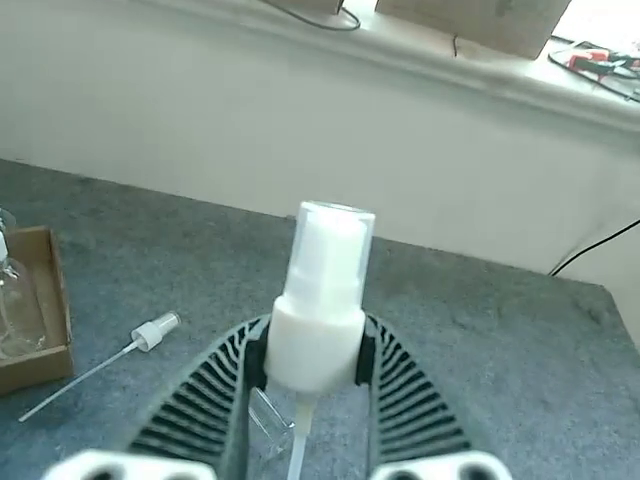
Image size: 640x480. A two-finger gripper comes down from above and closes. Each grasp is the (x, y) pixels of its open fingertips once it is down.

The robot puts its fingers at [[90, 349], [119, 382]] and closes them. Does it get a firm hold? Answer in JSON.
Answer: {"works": false, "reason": "off_balance"}

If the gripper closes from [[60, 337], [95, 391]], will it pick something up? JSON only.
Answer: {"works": false, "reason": "slips"}

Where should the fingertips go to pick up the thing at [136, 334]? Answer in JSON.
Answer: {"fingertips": [[125, 329], [151, 361]]}

